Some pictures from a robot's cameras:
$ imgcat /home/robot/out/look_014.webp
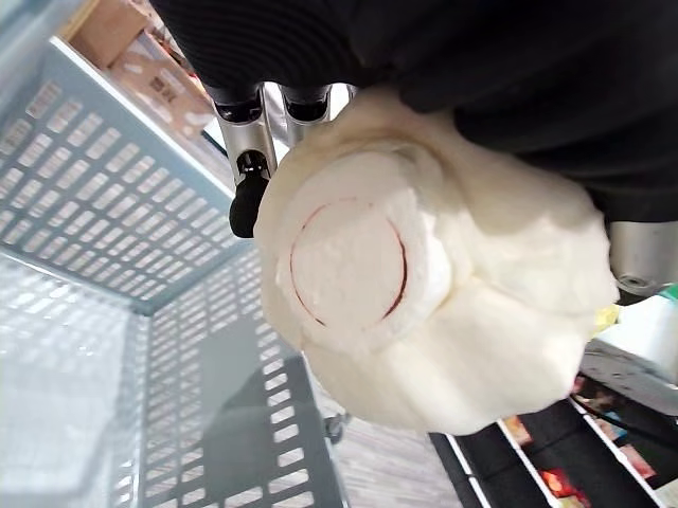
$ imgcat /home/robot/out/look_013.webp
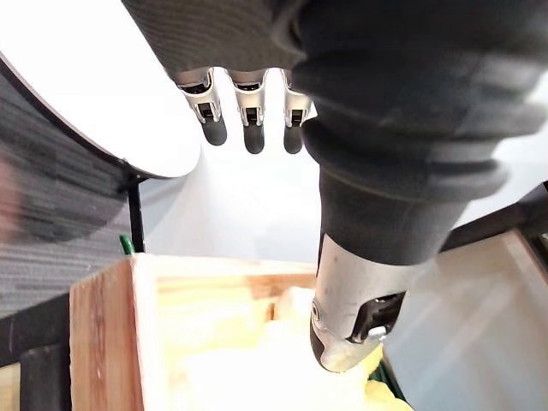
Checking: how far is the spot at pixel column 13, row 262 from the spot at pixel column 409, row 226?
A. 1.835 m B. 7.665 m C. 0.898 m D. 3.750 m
C
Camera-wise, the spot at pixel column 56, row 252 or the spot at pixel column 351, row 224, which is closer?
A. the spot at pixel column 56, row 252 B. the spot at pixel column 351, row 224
B
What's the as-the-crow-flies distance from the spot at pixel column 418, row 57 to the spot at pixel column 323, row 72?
0.019 m.
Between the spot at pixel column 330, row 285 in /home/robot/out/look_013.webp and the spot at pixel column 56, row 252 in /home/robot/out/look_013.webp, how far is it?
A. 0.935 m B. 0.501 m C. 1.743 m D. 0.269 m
A
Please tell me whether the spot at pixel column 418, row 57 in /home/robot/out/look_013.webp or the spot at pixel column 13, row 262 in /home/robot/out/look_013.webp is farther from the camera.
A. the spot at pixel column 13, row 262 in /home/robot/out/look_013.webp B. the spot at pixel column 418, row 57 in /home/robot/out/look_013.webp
A
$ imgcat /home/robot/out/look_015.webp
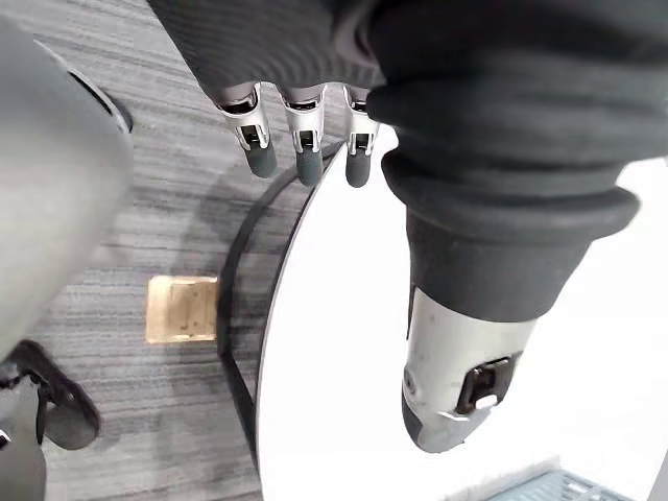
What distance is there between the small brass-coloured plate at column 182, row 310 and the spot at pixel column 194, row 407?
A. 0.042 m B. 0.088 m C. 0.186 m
C
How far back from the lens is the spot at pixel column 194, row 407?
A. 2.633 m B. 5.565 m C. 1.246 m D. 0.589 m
D
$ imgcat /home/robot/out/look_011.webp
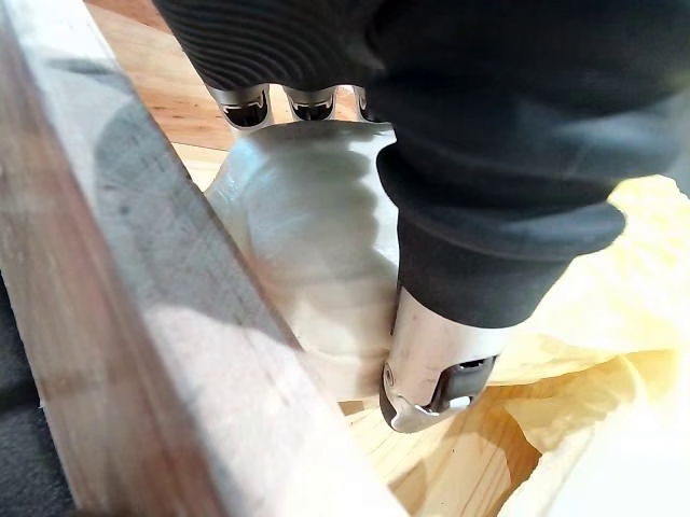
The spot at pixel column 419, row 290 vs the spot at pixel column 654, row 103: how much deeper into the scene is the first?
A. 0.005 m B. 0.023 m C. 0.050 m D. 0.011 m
B
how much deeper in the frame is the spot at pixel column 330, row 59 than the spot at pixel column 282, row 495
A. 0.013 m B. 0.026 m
B
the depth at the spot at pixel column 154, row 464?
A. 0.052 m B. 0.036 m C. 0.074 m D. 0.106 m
A
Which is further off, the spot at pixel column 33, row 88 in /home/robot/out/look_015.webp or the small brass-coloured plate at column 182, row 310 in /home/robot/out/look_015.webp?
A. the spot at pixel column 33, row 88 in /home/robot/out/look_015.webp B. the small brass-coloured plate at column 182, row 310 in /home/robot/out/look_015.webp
B
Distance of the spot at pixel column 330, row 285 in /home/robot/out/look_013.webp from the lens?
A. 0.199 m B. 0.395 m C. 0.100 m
C
